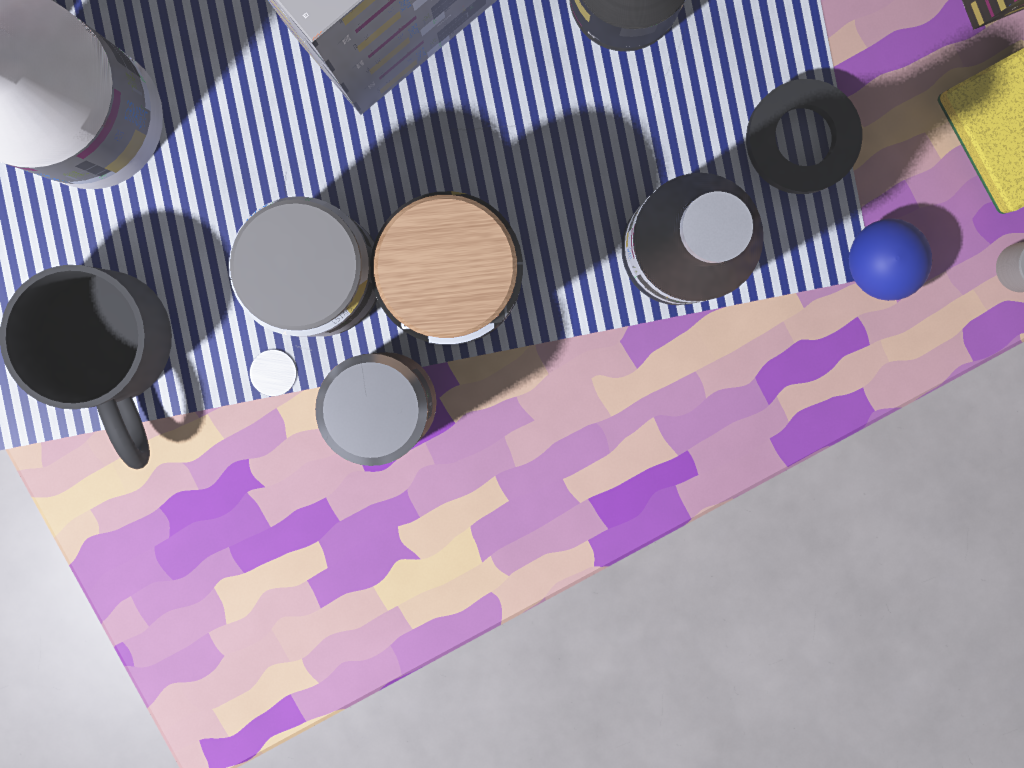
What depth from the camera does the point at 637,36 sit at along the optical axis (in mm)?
1127

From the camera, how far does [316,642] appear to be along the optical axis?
119.1 centimetres

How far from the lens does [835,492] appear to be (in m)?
1.939

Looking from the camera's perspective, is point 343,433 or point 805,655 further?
point 805,655

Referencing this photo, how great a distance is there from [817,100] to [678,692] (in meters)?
0.881

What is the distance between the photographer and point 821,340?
118.8cm

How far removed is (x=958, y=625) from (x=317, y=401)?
1.026m

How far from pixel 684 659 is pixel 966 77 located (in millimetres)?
861

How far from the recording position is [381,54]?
105.4 cm

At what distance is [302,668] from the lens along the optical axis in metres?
1.191

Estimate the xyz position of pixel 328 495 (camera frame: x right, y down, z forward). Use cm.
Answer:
(-9.7, 5.9, 118.9)

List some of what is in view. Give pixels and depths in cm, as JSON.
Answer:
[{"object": "bottle", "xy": [692, 240], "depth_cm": 95.5}, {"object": "jar", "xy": [446, 268], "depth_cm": 104.9}]

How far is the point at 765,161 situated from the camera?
1.166 m

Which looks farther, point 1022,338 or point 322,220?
point 1022,338

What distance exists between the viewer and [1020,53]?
1.157 meters

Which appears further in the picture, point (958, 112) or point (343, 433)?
point (958, 112)

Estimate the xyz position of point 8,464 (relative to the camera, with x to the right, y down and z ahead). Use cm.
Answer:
(-43.6, 7.0, 193.9)

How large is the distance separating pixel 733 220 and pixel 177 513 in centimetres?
38.5
